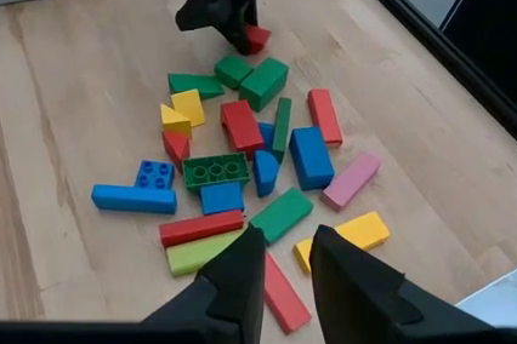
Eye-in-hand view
If a divider is placed between the long green block located at (192, 254) and the pink bar located at (347, 183), on which side of it in the image does the long green block located at (192, 254) end up, left or right?
Answer: left
Sweeping your eyes across this photo in one direction, from which side, left or right, should you start so that the pink bar located at (347, 183) is seen before the long green block located at (192, 254)?
Answer: right
